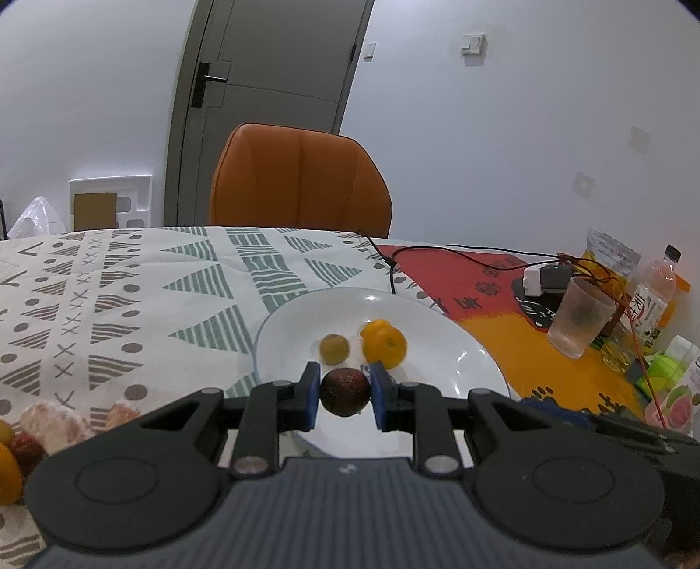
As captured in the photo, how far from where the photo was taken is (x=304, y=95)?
1.477 metres

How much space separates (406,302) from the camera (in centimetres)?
33.4

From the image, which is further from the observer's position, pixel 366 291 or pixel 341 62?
pixel 341 62

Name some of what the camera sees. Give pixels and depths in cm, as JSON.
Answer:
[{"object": "frosted cup", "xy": [577, 317], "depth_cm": 38.1}, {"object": "dark brown round fruit", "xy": [345, 390], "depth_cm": 12.6}, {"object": "white plate", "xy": [285, 337], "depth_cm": 25.8}, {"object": "small greenish fruit", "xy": [334, 349], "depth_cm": 27.2}, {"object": "orange chair", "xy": [300, 184], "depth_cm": 78.7}]

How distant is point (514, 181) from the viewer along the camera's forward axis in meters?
0.816

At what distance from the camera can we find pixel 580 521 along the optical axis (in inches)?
1.37

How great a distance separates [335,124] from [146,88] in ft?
3.409

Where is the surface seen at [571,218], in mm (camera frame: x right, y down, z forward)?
(571, -188, 671)

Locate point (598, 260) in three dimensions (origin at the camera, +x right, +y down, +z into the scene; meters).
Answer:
(0.557, -0.070, 0.560)

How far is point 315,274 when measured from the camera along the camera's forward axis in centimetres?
42.0

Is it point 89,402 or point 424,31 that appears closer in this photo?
point 89,402

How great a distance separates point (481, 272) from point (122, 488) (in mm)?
649

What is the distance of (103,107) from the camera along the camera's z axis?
1022 mm

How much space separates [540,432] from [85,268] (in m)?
0.435

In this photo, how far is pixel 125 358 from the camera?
0.216 metres

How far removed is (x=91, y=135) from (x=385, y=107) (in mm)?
1432

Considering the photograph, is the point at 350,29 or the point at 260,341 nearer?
the point at 260,341

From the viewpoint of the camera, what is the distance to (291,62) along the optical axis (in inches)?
52.92
